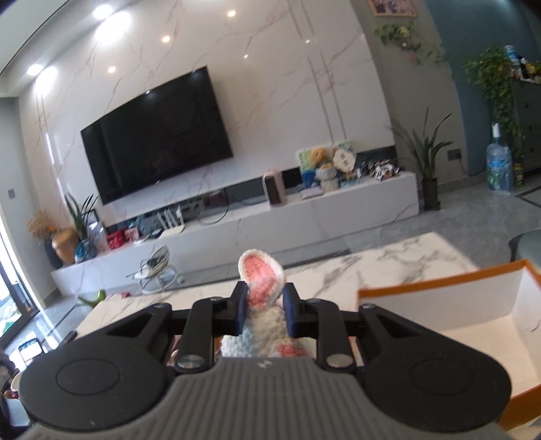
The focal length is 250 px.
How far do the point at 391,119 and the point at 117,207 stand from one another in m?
2.40

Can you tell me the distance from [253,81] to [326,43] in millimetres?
628

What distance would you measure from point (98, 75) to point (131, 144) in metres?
0.84

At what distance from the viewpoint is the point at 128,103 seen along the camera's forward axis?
1572mm

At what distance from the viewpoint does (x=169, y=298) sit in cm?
70.6

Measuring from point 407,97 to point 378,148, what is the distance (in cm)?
52.3

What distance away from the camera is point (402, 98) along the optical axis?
1.59 meters

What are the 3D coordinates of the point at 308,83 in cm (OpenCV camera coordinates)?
(30.3, -103.3, 159.7)

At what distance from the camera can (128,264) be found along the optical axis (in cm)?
184.6

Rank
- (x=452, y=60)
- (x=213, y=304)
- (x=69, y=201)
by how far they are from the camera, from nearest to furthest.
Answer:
(x=213, y=304), (x=452, y=60), (x=69, y=201)

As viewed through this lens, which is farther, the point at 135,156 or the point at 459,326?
the point at 135,156

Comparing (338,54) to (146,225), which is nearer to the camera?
(338,54)

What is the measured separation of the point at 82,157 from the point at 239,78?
1.57 meters

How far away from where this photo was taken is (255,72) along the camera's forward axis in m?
1.58

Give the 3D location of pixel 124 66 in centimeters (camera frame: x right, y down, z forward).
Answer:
(-118.4, -134.6, 154.7)

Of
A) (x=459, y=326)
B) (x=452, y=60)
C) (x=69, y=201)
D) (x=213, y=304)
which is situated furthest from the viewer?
(x=69, y=201)

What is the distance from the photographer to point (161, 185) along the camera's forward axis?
188.9 cm

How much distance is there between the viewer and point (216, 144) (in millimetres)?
1676

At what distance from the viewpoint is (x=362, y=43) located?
1.45 meters

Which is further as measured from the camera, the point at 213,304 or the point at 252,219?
the point at 252,219

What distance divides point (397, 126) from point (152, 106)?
1.86m

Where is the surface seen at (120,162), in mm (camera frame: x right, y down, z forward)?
(-1169, -520, 1732)

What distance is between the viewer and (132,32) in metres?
1.44
